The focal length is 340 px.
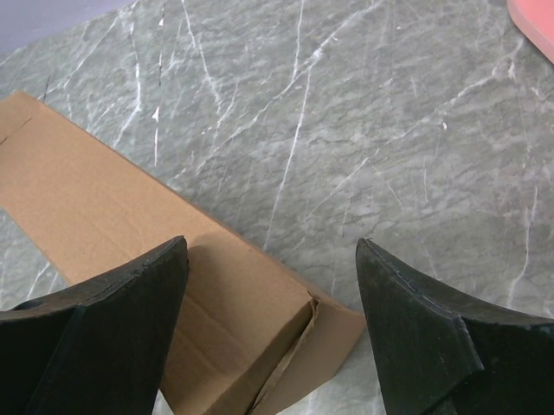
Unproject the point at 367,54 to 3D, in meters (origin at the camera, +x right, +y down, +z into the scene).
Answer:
(0.101, -0.182, 0.408)

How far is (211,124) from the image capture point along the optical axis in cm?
43.5

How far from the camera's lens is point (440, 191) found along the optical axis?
1.049 ft

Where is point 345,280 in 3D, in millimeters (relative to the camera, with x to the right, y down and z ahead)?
(57, 69, 312)

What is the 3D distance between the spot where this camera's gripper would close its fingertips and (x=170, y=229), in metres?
0.050

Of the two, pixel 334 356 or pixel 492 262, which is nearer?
pixel 334 356

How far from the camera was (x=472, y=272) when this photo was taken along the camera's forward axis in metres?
0.285

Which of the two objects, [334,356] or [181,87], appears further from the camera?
[181,87]

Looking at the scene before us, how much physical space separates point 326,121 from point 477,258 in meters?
0.208

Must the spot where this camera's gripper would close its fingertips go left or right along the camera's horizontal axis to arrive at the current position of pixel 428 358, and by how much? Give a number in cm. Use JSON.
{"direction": "right", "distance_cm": 3.7}

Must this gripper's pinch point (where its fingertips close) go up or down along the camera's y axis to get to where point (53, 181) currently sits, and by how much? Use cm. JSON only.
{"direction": "up", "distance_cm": 3.2}

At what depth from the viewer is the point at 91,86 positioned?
1.780 feet

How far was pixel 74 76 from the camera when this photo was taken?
22.34 inches

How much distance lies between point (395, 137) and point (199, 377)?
0.306m

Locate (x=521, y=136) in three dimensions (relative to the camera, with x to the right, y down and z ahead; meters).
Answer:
(0.225, -0.066, 0.319)

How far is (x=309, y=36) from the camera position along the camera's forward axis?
0.448 meters

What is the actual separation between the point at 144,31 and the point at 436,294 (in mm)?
630

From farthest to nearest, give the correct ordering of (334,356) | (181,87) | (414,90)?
(181,87) → (414,90) → (334,356)

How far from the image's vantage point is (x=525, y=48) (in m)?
0.353

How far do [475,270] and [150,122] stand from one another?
42.8cm

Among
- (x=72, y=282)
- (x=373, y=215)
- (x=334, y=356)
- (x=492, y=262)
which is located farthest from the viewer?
(x=373, y=215)

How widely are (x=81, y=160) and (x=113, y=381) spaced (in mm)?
154

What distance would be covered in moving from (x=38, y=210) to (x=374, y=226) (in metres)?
0.262

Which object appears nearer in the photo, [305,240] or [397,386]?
[397,386]

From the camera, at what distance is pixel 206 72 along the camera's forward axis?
1.566 feet

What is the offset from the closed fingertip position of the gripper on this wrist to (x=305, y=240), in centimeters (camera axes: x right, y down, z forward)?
(2.8, 1.6, 18.9)

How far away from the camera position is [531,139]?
315 mm
